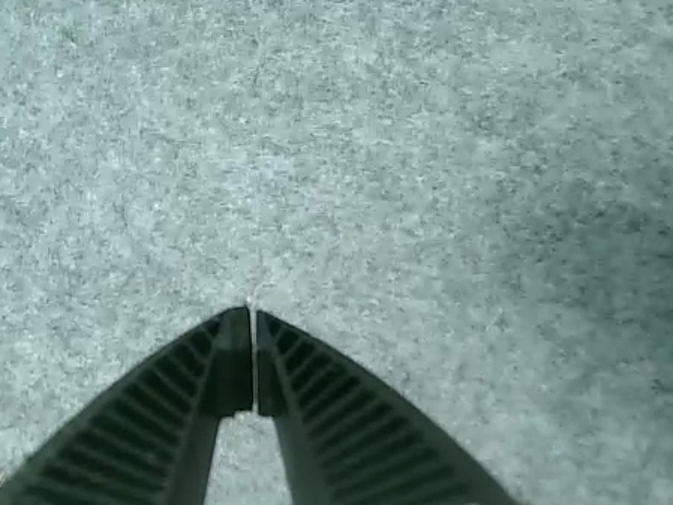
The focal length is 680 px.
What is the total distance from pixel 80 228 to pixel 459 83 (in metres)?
0.144

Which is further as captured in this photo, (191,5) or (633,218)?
(191,5)

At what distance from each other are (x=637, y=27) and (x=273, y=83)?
111 mm

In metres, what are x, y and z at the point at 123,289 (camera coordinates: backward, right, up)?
(-0.242, -0.077, -0.014)

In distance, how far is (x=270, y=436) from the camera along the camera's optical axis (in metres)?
0.230

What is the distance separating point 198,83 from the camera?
232 millimetres

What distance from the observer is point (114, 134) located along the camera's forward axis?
241 mm

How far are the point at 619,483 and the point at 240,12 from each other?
0.188 m

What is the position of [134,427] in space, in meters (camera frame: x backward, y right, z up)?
(-0.096, -0.029, -0.025)

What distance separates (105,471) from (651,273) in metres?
0.166

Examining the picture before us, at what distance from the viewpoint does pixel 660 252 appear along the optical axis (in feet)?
0.657

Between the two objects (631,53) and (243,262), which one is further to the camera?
(243,262)

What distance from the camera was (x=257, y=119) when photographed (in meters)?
0.228

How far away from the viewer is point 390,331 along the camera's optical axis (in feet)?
0.720

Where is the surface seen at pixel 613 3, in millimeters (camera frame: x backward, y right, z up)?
(-200, 81, 73)

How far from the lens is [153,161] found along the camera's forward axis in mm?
237

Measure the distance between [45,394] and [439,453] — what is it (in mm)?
204

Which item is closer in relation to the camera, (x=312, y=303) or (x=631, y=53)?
(x=631, y=53)

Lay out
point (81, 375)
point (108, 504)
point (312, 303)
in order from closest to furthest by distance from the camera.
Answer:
1. point (108, 504)
2. point (312, 303)
3. point (81, 375)

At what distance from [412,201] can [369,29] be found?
58 millimetres

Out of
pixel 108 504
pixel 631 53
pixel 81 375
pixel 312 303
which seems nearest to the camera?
pixel 108 504

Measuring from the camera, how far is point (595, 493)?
0.207 metres

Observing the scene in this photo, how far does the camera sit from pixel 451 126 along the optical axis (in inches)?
8.36
